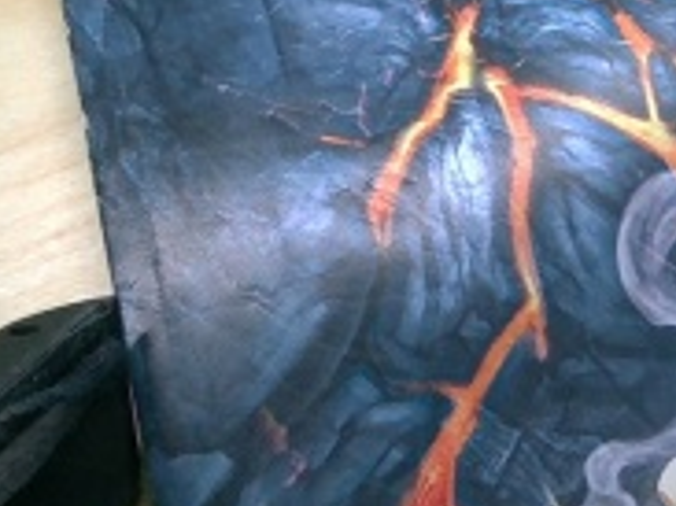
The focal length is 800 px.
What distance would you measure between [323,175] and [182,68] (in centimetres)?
2.4

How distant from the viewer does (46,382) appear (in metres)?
0.079

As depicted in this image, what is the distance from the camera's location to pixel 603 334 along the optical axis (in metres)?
0.091

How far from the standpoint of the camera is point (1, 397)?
0.073 m

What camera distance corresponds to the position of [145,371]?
0.092 meters

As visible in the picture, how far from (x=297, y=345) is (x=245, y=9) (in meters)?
0.048

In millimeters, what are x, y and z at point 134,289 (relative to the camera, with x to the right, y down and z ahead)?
(-23, 4, 97)

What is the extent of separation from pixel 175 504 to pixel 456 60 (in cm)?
6.6

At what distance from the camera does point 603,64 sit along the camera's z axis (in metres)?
0.107

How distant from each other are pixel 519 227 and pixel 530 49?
27 mm

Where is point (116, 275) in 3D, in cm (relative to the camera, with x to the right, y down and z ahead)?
(-2.5, 0.3, 9.8)

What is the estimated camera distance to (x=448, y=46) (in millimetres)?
109

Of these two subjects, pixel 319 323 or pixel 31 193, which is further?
pixel 31 193

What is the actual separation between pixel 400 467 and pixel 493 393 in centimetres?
1.3

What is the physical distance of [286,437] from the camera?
0.089 metres

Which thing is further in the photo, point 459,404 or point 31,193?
point 31,193

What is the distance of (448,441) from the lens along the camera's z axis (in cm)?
8.7

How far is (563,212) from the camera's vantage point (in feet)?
0.321

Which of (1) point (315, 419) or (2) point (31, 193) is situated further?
(2) point (31, 193)

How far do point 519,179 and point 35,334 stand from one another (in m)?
0.058

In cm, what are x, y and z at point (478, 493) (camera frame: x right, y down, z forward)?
(1.5, 2.6, 8.5)
